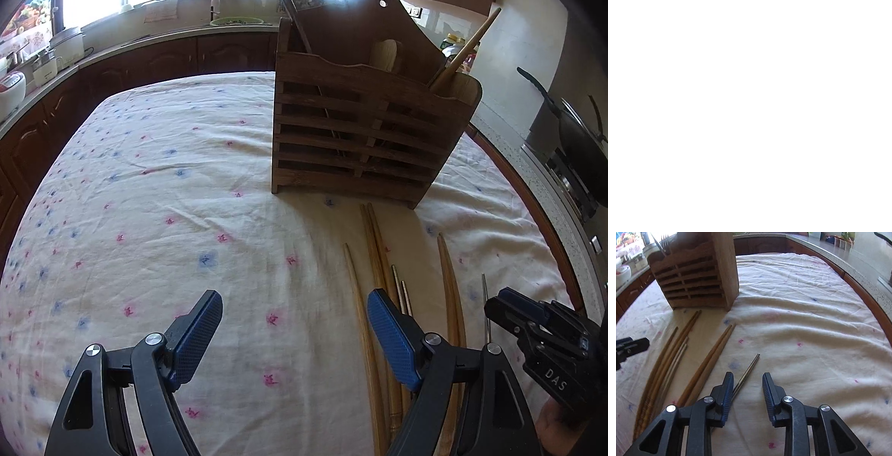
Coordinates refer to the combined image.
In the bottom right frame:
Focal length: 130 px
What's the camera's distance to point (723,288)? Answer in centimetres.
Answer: Depth: 16.8 cm.
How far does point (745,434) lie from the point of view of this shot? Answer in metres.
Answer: Close to 0.095 m.
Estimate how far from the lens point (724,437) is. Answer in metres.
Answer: The camera is 0.093 m from point (724,437).
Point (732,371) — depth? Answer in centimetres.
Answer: Estimated at 13.6 cm.
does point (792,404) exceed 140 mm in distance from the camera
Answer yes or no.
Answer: No
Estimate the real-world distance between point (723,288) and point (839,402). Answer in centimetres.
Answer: Roughly 20.9 cm.
